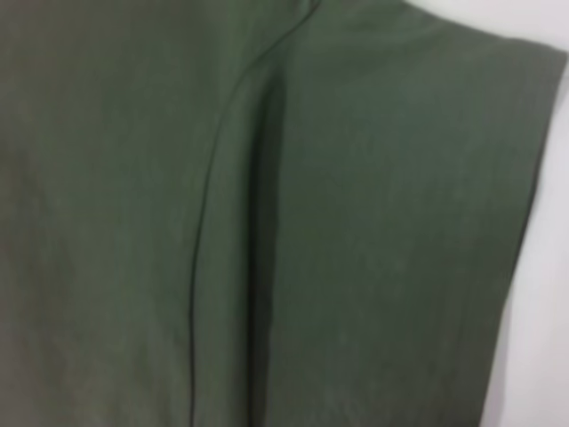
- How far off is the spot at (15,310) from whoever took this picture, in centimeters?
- approximately 23.5 cm
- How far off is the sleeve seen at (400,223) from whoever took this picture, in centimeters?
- approximately 21.1 cm
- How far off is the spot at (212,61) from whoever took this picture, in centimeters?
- approximately 23.6 cm
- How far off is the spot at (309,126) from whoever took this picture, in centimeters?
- approximately 22.5 cm
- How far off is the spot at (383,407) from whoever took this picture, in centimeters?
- approximately 20.1 cm
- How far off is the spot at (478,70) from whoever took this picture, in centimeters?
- approximately 21.6 cm
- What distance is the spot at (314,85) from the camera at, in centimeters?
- approximately 22.8 cm
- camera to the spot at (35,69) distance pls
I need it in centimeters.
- approximately 25.2 cm
